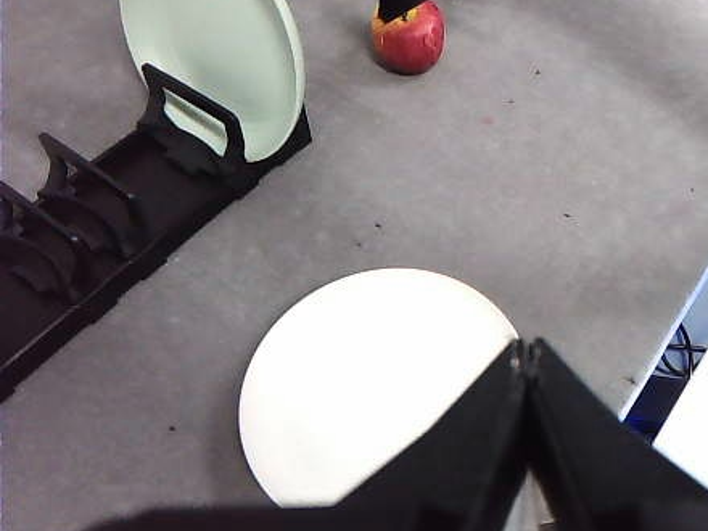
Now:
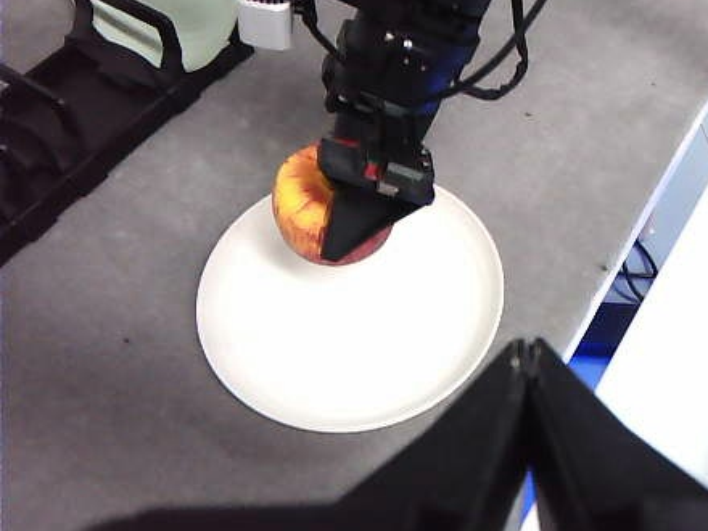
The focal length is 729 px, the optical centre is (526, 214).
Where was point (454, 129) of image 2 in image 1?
[495, 227]
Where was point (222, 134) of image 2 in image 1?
[276, 222]
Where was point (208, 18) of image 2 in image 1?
[271, 111]
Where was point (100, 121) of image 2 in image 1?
[164, 205]
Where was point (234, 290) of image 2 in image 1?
[275, 384]
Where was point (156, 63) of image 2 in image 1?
[220, 153]
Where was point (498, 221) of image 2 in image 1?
[531, 325]
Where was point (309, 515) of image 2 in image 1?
on the gripper
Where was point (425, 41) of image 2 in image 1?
moved
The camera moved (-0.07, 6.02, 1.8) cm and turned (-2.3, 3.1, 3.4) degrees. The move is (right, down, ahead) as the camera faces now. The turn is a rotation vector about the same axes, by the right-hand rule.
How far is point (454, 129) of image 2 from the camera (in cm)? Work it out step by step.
In image 1: (495, 227)
Lens distortion: small
With the camera's turn undone = (495, 227) rotated by (2.3, -3.1, -3.4) degrees = (455, 201)
Disparity in y = 201 − 129 = 72 px
Pixels from centre = 201 − 214 = -13 px
Depth = (focal length × move down − pixels from centre × move ahead) / disparity = (729 × 6.02 − (-13) × 1.8) / 72 = (4388.58 − (-23.4)) / 72 = 4411.98 / 72 = 61.3 cm
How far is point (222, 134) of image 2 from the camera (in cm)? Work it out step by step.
In image 1: (276, 222)
Lens distortion: small
With the camera's turn undone = (276, 222) rotated by (2.3, -3.1, -3.4) degrees = (231, 209)
Disparity in y = 209 − 134 = 75 px
Pixels from centre = 209 − 214 = -5 px
Depth = (focal length × move down − pixels from centre × move ahead) / disparity = (729 × 6.02 − (-5) × 1.8) / 75 = (4388.58 − (-9)) / 75 = 4397.58 / 75 = 58.6 cm
